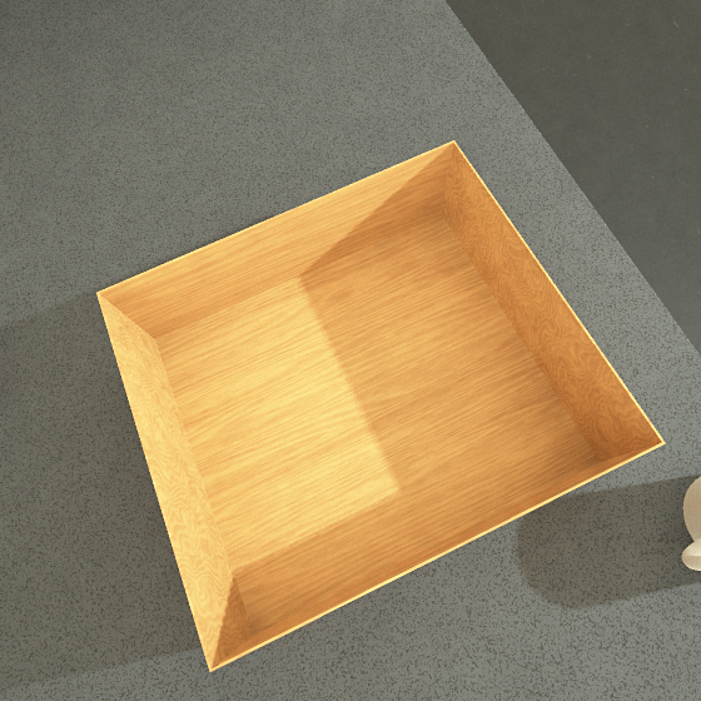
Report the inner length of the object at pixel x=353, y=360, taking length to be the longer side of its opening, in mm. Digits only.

327

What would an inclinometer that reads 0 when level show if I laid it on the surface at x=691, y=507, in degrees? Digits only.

90

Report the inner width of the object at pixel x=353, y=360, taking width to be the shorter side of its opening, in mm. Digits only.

290

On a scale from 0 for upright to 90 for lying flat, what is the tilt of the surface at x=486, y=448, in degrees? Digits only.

90

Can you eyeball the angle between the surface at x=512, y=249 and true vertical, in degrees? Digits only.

0

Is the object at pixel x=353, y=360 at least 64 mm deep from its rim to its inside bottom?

yep

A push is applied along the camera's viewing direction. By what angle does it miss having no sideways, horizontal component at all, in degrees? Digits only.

20

